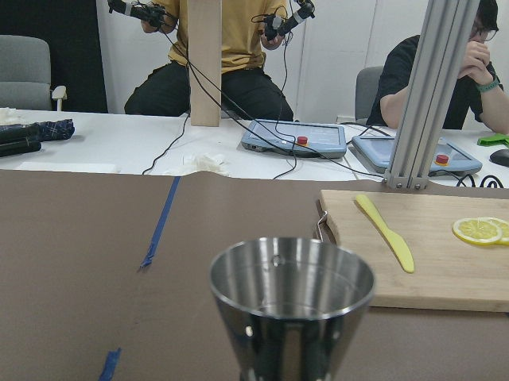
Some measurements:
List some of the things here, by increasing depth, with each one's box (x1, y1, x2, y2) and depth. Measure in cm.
wooden cutting board: [321, 190, 509, 312], 42.2 cm
yellow knife: [356, 194, 414, 273], 45.7 cm
blue tape strip: [140, 177, 181, 268], 48.3 cm
lemon slice: [453, 217, 503, 245], 49.2 cm
crumpled white tissue: [163, 153, 230, 176], 88.2 cm
black folded umbrella: [0, 119, 75, 157], 91.2 cm
blue tablet device: [241, 120, 347, 159], 101.1 cm
blue tablet device: [352, 136, 482, 175], 102.1 cm
crumpled white tissue: [0, 108, 25, 125], 111.8 cm
green object: [476, 78, 499, 93], 119.8 cm
gray office chair: [355, 66, 383, 124], 170.7 cm
gray office chair: [0, 35, 67, 110], 202.1 cm

